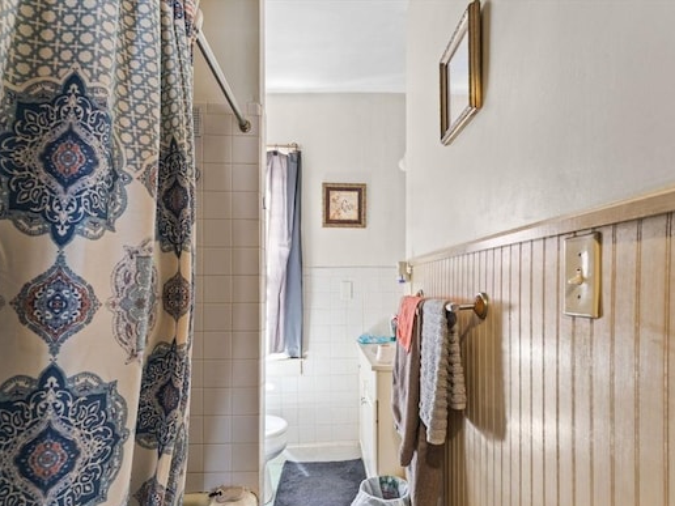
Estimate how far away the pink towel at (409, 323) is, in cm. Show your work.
Endpoints: (417, 295), (403, 348)
True size ~ 20.9 cm
Size in pixels = sqrt((417 - 403)**2 + (348 - 295)**2) = 55 px
Focal length ~ 400 px
Depth = focal length * true size / size in pixels = 400 * 20.9 / 55 = 152.0 cm
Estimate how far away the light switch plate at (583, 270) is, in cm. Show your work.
Endpoints: (581, 233), (580, 317)
True size ~ 13.1 cm
Size in pixels = sqrt((581 - 580)**2 + (317 - 233)**2) = 84 px
Depth = focal length * true size / size in pixels = 400 * 13.1 / 84 = 62.4 cm
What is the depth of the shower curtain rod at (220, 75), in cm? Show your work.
Endpoints: (197, 31), (248, 132)
True size ~ 33.4 cm
Size in pixels = sqrt((248 - 197)**2 + (132 - 31)**2) = 113 px
Depth = focal length * true size / size in pixels = 400 * 33.4 / 113 = 118.2 cm
